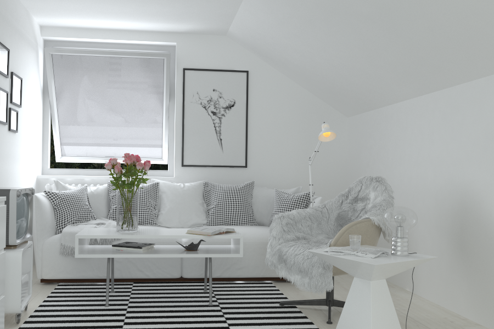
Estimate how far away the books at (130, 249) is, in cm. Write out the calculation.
Edge pixels: (115, 249), (153, 247)
Actual size ≈ 29.5 cm
Apparent size = √((153 - 115)² + (249 - 247)²) = 38 px
Focal length ≈ 490 px
Distance from the camera = focal length · actual size / apparent size = 490 · 29.5 / 38 = 380.4 cm
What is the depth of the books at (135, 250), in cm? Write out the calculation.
Edge pixels: (111, 248), (154, 248)
Actual size ≈ 32.5 cm
Apparent size = 154 - 111 = 43 px
Distance from the camera = focal length · actual size / apparent size = 490 · 32.5 / 43 = 370.3 cm
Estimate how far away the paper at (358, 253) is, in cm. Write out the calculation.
Edge pixels: (328, 253), (388, 253)
Actual size ≈ 34.4 cm
Apparent size = 388 - 328 = 60 px
Distance from the camera = focal length · actual size / apparent size = 490 · 34.4 / 60 = 280.9 cm
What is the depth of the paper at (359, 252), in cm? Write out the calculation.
Edge pixels: (325, 248), (389, 253)
Actual size ≈ 37.1 cm
Apparent size = √((389 - 325)² + (253 - 248)²) = 64 px
Distance from the camera = focal length · actual size / apparent size = 490 · 37.1 / 64 = 284.0 cm
